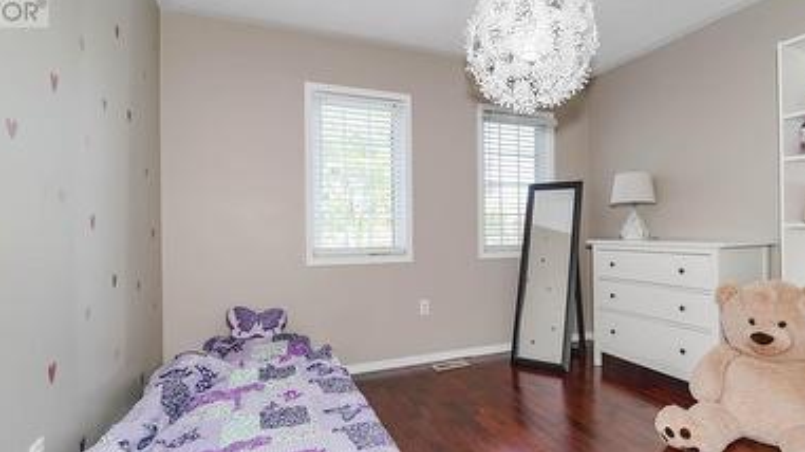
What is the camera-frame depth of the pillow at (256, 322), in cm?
284.6
